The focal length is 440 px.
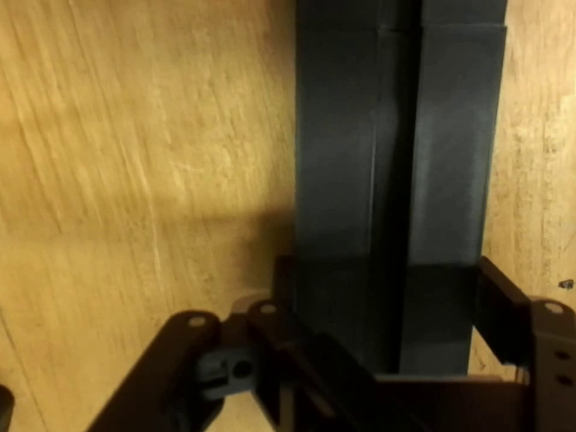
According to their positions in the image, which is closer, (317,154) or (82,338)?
(317,154)

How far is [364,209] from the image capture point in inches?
5.51

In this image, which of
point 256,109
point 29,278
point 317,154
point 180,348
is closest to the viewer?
point 180,348

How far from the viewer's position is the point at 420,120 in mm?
134

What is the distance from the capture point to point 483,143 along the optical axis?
0.135 metres

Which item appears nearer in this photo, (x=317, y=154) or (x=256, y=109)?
(x=317, y=154)

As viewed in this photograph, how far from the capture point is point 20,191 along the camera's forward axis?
168 mm

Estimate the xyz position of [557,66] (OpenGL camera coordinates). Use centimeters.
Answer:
(9.2, 5.1, -14.8)

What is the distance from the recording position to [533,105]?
0.152 m

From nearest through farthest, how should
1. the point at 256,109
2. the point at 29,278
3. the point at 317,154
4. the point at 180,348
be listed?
the point at 180,348 → the point at 317,154 → the point at 256,109 → the point at 29,278

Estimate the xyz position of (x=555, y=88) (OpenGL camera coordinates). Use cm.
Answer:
(9.3, 4.4, -15.0)

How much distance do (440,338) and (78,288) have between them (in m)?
0.140

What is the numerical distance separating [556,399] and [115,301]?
0.157 meters

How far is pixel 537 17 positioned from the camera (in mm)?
144

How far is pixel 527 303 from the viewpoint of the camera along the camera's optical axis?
0.125 metres

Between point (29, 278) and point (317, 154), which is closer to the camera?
point (317, 154)

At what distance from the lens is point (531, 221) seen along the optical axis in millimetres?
164

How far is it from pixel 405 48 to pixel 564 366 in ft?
0.321

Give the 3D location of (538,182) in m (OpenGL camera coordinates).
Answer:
(0.092, 0.013, -0.160)

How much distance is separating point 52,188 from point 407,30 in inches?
5.39

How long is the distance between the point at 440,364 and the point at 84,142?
0.151 m

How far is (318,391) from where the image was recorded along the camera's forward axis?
0.280ft

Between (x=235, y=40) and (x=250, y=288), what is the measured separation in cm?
9.3
